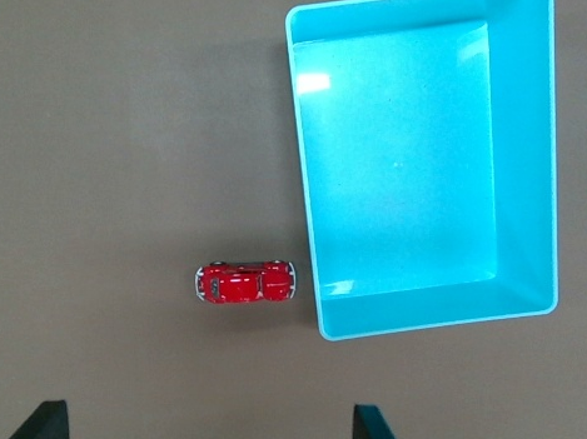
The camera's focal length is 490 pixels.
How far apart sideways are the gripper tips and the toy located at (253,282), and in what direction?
Lining my fingers up with the toy located at (253,282) takes a sideways move of 21 millimeters right.
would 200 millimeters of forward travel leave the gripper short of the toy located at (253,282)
yes
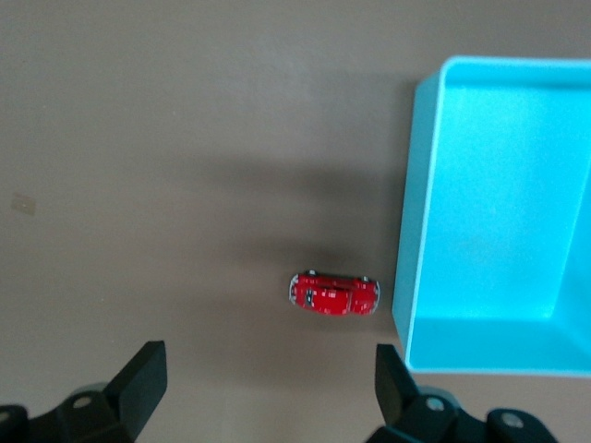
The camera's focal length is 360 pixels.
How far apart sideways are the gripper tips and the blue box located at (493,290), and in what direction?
Lining my fingers up with the blue box located at (493,290) takes a sideways move of 272 millimeters right.
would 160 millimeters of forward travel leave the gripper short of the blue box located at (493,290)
yes
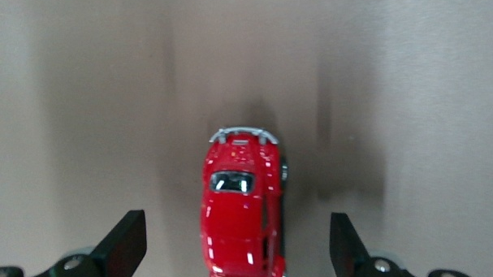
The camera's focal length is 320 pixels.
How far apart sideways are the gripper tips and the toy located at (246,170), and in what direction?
Lining my fingers up with the toy located at (246,170) takes a sideways move of 3 millimeters right.
